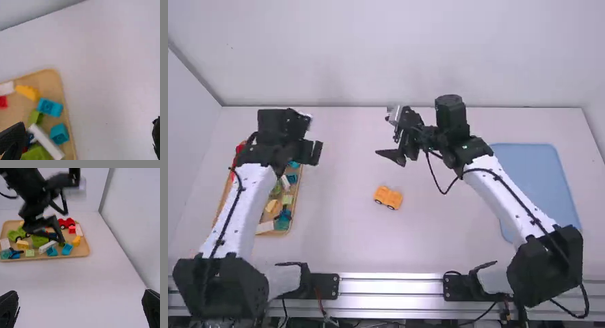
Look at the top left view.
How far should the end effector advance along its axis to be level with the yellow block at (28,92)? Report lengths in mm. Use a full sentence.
Counting only the direction the gripper points, the yellow block at (28,92) is ahead of the jaw tips by 199 mm.
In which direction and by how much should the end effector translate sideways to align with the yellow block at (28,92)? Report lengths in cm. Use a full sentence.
Laterally, the yellow block at (28,92) lies away from the gripper tips by 14.6 cm left.
